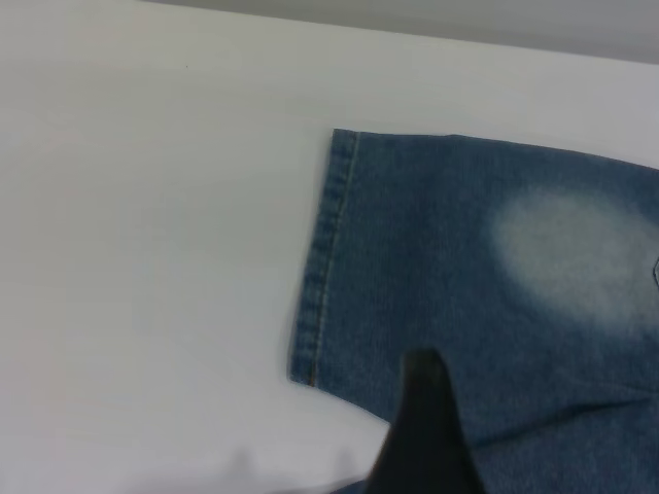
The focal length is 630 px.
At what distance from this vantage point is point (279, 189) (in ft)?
1.45

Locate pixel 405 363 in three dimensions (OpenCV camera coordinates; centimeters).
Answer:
(4.3, 6.8, 39.4)

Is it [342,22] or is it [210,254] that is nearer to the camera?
[210,254]

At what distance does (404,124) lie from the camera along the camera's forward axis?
0.48m

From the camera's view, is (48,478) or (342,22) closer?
(48,478)

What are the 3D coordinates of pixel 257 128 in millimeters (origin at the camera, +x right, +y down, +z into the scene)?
(-57, -93, 459)

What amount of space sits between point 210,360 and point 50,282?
0.11 m

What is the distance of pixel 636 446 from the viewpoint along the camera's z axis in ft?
1.23

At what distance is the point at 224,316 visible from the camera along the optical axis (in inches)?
15.62

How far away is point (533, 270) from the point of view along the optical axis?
1.437 feet

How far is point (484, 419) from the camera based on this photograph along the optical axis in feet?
1.26

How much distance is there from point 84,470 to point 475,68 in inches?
16.05

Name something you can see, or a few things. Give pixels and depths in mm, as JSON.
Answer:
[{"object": "plain leg", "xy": [463, 268], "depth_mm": 430}]

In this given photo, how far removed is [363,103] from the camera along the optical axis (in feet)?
1.59

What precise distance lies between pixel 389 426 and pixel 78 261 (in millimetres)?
217

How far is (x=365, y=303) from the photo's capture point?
412mm

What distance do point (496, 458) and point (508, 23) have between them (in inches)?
14.56
